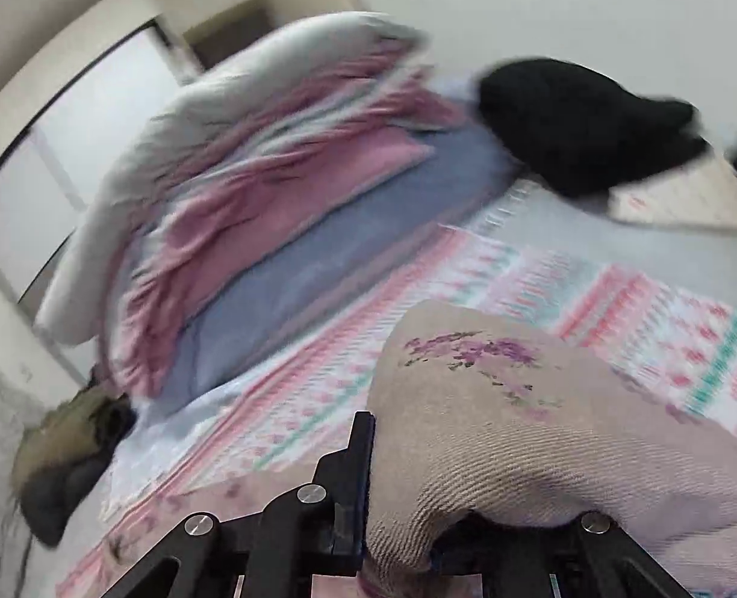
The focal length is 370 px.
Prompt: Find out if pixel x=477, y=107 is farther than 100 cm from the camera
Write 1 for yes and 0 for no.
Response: 0

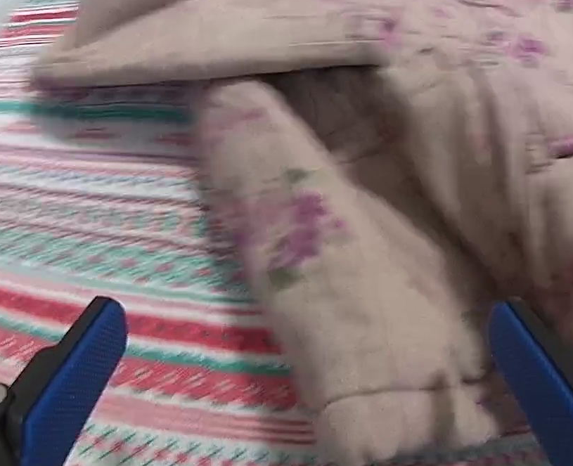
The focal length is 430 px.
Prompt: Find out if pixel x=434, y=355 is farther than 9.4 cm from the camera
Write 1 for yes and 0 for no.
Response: 1

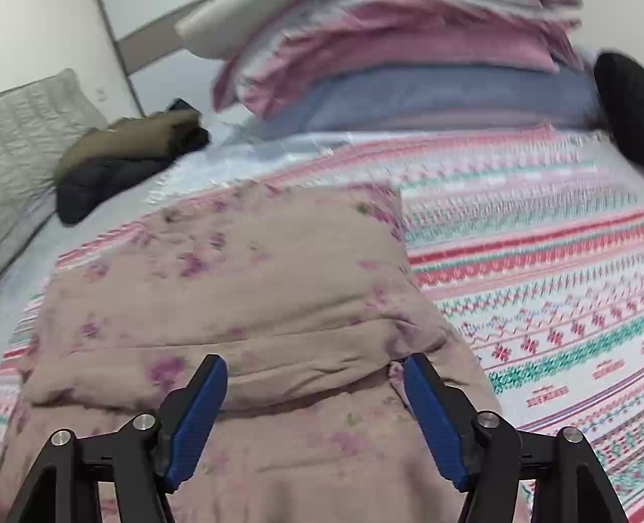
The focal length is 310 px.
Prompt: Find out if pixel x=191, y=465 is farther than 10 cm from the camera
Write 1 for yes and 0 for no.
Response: 0

